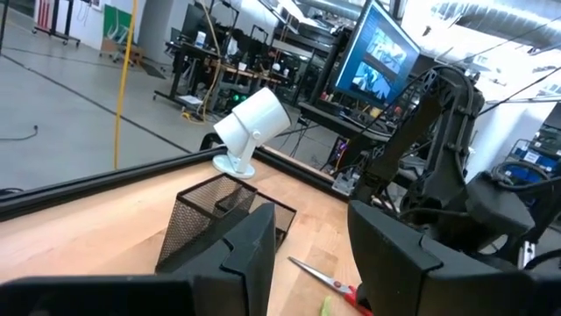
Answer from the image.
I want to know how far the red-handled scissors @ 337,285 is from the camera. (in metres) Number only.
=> 0.40
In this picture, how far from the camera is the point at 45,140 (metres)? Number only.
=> 2.00
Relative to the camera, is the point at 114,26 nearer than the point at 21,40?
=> no
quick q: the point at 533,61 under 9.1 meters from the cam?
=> yes
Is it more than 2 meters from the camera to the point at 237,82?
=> yes
